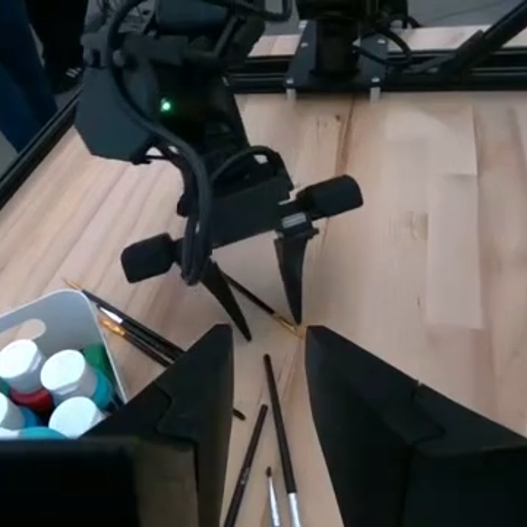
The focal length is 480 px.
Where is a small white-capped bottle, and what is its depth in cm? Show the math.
Location: (75, 416)
Edges: (57, 430), (93, 403)
Size in pixels = sqrt((93 - 57)^2 + (430 - 403)^2) = 45 px
True size: about 2.2 cm
Depth = focal length * true size / size in pixels = 480 * 2.2 / 45 = 23.5 cm
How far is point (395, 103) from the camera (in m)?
0.583
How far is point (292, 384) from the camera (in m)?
0.353
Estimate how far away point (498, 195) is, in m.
0.447
